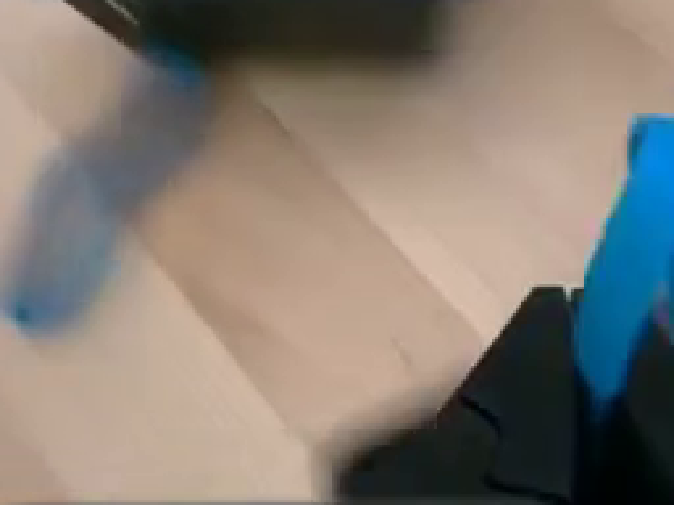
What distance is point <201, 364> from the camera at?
0.219 meters.

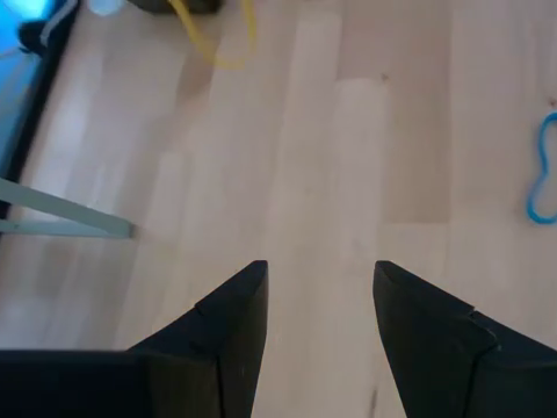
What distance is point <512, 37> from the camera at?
0.278 meters.

